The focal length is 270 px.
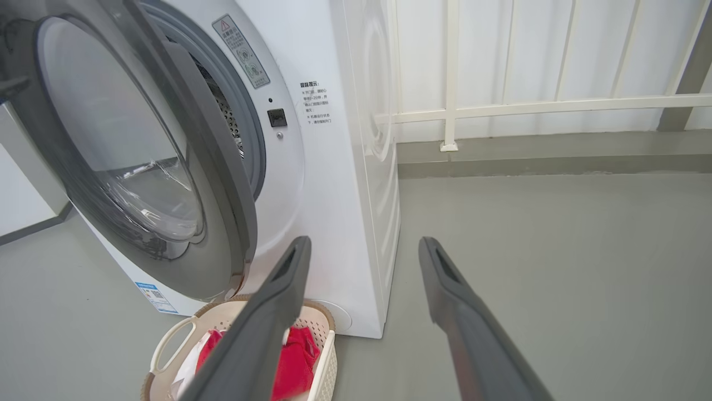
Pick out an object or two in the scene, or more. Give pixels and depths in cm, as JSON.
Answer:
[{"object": "washing machine", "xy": [345, 195], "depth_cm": 36.9}]

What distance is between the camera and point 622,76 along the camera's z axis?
3.070 feet

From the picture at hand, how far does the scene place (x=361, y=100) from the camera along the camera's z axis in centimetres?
36.2

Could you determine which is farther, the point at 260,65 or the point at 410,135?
the point at 410,135

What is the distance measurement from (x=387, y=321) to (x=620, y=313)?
1.529 ft

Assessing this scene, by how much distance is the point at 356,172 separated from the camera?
35.5 cm

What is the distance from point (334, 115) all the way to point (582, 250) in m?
0.750

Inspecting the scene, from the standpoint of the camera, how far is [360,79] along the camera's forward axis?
35.6cm

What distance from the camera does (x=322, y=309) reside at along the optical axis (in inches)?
18.55

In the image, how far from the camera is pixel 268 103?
34.5 cm

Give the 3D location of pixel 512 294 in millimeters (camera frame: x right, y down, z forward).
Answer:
(356, 209, 607)

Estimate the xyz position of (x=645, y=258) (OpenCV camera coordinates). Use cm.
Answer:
(70.4, 13.6, 62.6)

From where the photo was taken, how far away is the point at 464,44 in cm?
101.9

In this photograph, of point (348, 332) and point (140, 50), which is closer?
point (140, 50)

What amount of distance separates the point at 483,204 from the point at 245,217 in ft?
2.851

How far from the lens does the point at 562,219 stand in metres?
0.809

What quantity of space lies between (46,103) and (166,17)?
0.854ft

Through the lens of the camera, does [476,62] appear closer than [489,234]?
No
